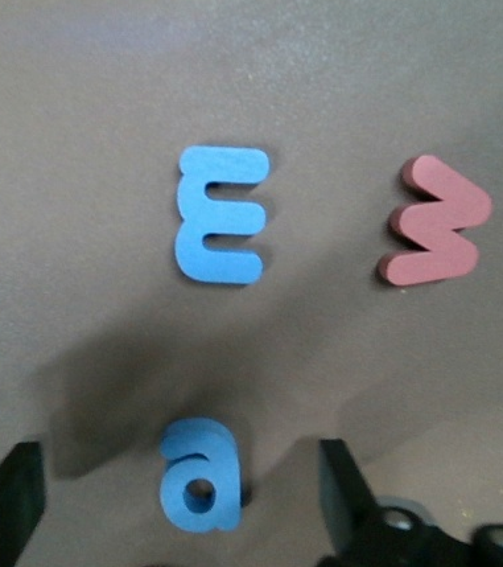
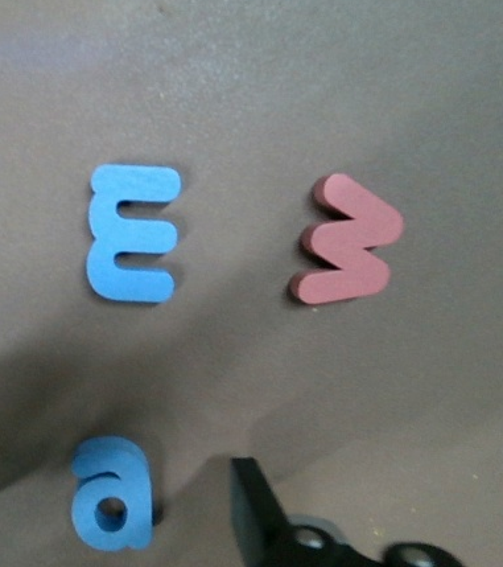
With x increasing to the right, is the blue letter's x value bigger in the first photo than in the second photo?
yes
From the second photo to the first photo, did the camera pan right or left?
left
